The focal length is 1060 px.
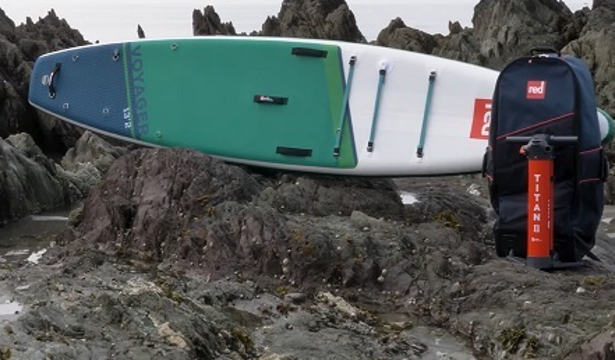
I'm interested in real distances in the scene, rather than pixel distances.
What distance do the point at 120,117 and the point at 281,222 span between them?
3.56 metres

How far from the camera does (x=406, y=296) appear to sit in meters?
8.26

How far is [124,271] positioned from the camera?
340 inches

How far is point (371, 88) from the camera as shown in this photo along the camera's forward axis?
36.1ft

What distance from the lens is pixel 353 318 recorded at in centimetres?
765

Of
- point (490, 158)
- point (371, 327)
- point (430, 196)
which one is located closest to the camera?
point (371, 327)

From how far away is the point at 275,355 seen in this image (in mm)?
6482

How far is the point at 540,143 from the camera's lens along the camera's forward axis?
27.7 ft

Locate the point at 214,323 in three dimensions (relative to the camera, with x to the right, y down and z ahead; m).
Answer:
(-0.59, 0.90, 6.68)

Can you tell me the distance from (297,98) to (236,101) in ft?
2.22

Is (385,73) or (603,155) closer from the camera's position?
(603,155)

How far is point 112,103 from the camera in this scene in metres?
12.1

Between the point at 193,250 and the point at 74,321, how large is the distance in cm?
300

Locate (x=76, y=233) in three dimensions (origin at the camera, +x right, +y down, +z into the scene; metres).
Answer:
(-2.27, 0.53, 10.34)

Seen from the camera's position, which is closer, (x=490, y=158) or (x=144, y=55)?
(x=490, y=158)

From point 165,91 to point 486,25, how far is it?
63.1ft

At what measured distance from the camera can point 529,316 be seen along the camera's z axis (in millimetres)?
7236

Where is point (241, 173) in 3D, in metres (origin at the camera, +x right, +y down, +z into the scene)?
(-0.65, -0.06, 10.39)

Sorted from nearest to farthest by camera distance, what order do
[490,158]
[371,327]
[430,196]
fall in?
[371,327]
[490,158]
[430,196]

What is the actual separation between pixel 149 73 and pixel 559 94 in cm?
499

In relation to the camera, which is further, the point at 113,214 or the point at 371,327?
the point at 113,214

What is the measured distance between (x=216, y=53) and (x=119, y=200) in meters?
2.24

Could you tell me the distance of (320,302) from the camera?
8.04m
